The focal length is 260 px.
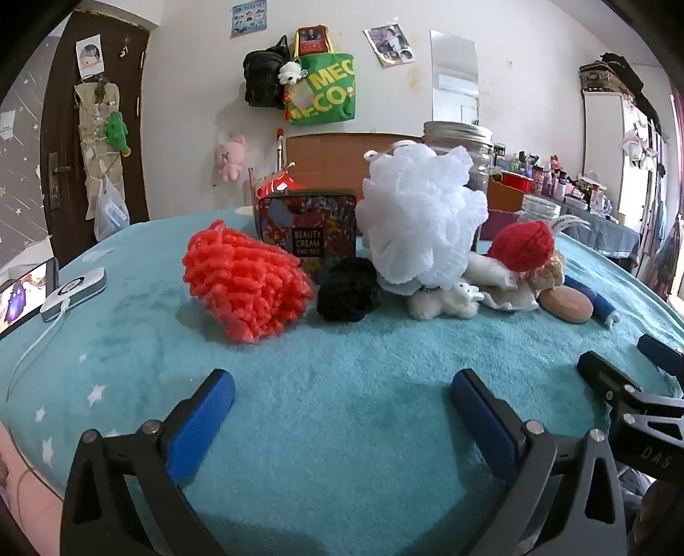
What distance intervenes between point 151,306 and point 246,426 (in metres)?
0.143

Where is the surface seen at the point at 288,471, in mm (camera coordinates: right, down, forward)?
(-19, 61, 75)

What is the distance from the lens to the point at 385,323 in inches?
6.02

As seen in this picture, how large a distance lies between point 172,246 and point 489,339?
37.3 centimetres

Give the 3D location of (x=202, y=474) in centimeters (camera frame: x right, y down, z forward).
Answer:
(-5.1, 6.4, 6.9)

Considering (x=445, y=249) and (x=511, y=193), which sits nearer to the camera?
(x=445, y=249)

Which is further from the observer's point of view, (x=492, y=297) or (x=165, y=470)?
(x=492, y=297)

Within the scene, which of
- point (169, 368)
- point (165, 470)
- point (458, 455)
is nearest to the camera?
point (165, 470)

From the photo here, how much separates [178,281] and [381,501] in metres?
0.228

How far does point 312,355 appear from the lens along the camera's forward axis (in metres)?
0.130

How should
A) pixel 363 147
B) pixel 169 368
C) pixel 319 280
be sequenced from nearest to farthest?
pixel 169 368 < pixel 319 280 < pixel 363 147

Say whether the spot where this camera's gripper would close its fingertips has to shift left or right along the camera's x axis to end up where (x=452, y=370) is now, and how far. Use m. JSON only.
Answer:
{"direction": "right", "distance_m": 0.055}

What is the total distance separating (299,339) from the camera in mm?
141

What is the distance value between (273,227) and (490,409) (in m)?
0.168

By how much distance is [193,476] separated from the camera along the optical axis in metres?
0.067

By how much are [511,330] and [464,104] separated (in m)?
1.557

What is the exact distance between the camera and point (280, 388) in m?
0.109

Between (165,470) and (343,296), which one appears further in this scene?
(343,296)

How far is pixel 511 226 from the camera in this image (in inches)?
6.20

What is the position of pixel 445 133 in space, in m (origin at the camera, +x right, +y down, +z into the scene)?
(0.074, -0.118, 0.152)

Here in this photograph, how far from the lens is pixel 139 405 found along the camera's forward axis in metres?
0.089

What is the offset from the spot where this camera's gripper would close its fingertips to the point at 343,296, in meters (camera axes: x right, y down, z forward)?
(0.001, -0.035, 0.009)

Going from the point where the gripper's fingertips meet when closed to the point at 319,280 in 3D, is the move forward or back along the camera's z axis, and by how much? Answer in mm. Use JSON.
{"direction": "forward", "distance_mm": 66}

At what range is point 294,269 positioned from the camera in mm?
133

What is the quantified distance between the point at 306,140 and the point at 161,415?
0.512 meters

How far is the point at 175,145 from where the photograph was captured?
1.123 metres

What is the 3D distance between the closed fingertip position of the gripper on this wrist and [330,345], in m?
0.012
